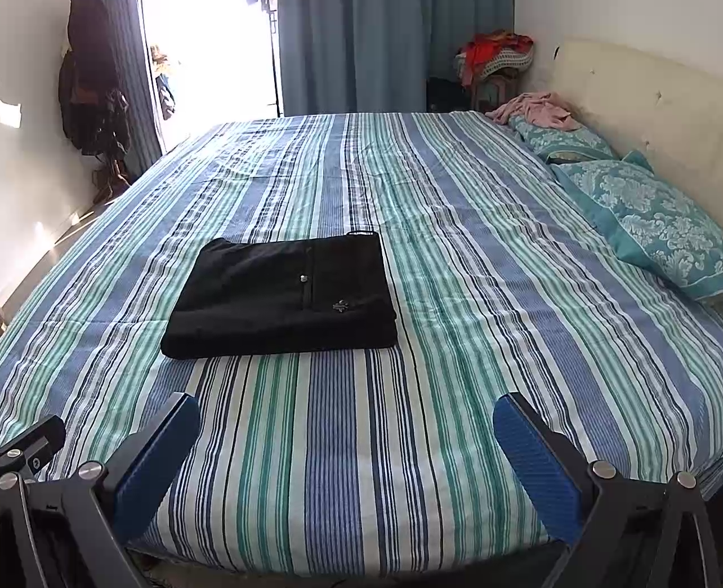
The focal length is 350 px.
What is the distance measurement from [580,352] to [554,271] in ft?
0.703

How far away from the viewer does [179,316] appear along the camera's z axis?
1.485 feet

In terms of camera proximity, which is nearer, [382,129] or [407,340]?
[407,340]

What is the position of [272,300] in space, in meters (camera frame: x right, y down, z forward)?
(-0.123, 0.009, 0.474)

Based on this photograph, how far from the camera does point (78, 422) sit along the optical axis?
32.2 centimetres

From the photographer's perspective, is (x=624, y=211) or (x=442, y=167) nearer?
(x=624, y=211)

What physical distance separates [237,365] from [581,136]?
54.89 inches

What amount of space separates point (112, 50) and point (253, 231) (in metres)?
2.145

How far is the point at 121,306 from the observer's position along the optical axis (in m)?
0.511

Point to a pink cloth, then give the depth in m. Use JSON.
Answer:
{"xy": [536, 111], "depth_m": 1.273}

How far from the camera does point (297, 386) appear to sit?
0.402 metres

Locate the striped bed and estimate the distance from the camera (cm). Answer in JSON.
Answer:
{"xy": [452, 257], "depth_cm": 63.6}

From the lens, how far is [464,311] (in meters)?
0.516

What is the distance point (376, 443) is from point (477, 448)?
4.32 inches

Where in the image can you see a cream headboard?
[677,122]

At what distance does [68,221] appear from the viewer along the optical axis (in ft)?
5.731

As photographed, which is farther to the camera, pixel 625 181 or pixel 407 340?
pixel 625 181

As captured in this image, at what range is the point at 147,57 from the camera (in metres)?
1.831

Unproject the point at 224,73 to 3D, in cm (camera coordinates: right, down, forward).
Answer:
(-119.6, -197.8, 247.1)

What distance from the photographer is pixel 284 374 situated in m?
0.415
